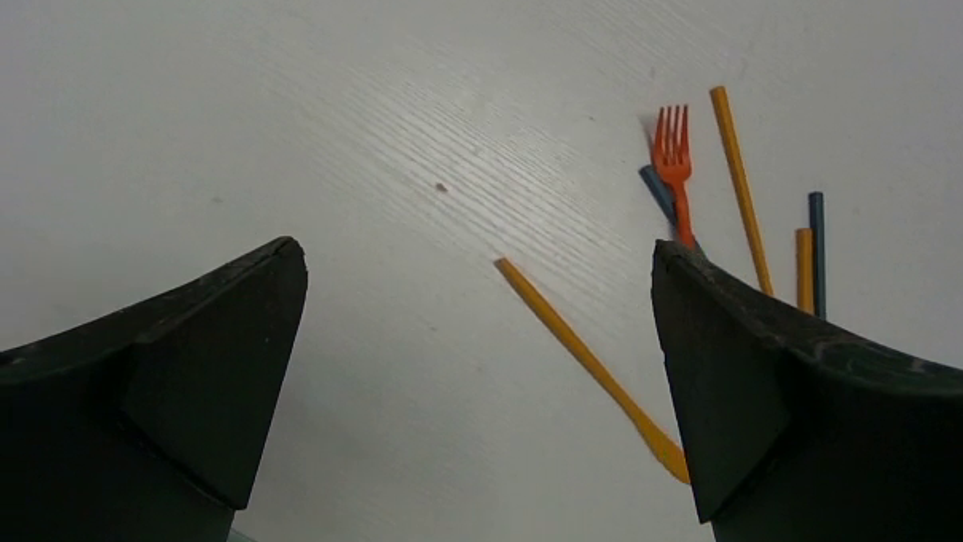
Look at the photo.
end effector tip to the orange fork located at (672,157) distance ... 267 mm
